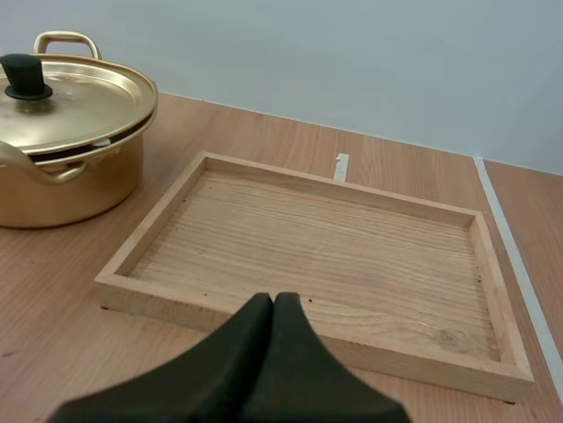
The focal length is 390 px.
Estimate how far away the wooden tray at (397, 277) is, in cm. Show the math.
Actual size ≈ 25.8 cm
Opposite edges: (138, 227), (511, 310)
Size in pixels = √((511 − 138)² + (310 − 227)²) = 382 px
Depth = focal length × actual size ÷ size in pixels = 390 × 25.8 ÷ 382 = 26.3 cm
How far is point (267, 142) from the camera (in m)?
0.427
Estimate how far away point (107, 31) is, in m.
0.443
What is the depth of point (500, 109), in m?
0.434
